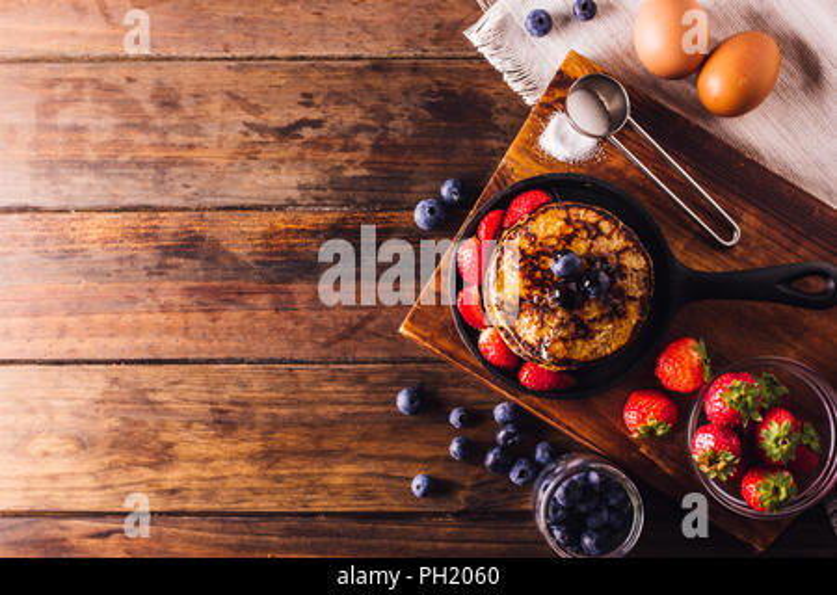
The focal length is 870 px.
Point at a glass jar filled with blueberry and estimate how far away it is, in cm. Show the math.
Location: (586, 508)
Opposite edges: (542, 473), (635, 543)
Size in the image = √((635 − 542)² + (543 − 473)²) = 116 px
Actual size ≈ 6.9 cm
Distance from the camera = focal length × actual size / size in the image = 870 × 6.9 / 116 = 51.8 cm
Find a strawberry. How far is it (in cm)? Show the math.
Location: (741, 398)
Opposite edges: (704, 408), (783, 387)
Size in the image = √((783 − 704)² + (408 − 387)²) = 82 px
Actual size ≈ 4.5 cm
Distance from the camera = focal length × actual size / size in the image = 870 × 4.5 / 82 = 47.7 cm
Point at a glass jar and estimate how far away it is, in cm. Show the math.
Location: (575, 469)
Opposite edges: (540, 475), (640, 530)
Size in the image = √((640 − 540)² + (530 − 475)²) = 114 px
Actual size ≈ 7.1 cm
Distance from the camera = focal length × actual size / size in the image = 870 × 7.1 / 114 = 54.2 cm
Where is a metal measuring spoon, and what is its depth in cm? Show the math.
Location: (611, 118)
Opposite edges: (575, 82), (737, 242)
Size in the image = √((737 − 575)² + (242 − 82)²) = 228 px
Actual size ≈ 13.3 cm
Distance from the camera = focal length × actual size / size in the image = 870 × 13.3 / 228 = 50.8 cm
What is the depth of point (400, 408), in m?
0.556
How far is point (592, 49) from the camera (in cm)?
53.2
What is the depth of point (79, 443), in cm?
57.5
